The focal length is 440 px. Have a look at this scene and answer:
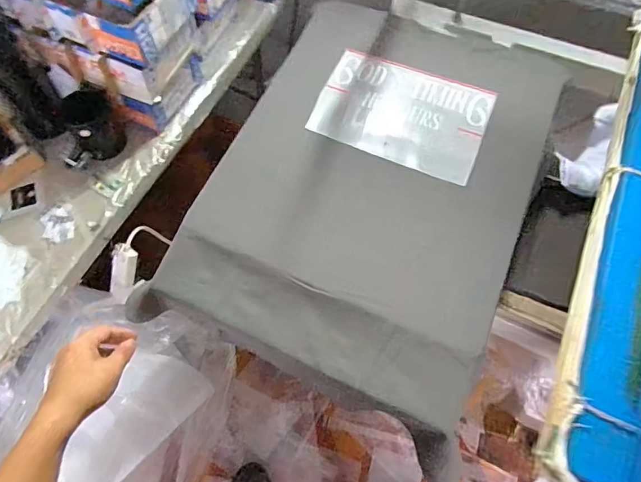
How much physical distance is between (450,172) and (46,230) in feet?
2.21

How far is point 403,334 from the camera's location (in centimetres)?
53.7

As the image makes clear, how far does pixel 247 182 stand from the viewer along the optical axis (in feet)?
2.06

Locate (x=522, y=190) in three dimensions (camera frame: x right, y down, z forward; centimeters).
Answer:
(27.4, -6.9, 62.5)

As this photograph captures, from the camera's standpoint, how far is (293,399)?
1376mm

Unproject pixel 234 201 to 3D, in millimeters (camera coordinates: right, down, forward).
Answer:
(-122, -56, 611)

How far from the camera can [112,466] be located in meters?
0.76

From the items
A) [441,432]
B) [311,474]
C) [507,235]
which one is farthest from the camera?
[311,474]

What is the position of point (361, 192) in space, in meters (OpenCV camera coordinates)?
(0.058, -0.072, 0.652)

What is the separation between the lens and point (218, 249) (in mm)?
569

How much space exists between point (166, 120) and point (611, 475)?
814 mm

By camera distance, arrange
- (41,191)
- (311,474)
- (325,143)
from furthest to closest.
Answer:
(311,474) → (41,191) → (325,143)

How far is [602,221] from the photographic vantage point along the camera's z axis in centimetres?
50.0

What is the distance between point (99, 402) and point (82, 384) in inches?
1.51

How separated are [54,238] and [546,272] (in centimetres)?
80.2

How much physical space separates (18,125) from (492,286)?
0.84m

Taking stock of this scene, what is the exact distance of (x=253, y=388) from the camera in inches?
53.36

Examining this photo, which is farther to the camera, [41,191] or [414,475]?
[414,475]

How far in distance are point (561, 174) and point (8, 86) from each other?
0.93m

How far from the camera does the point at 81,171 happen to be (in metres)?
0.77

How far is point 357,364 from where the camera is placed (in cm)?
53.6

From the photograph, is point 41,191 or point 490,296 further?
point 41,191
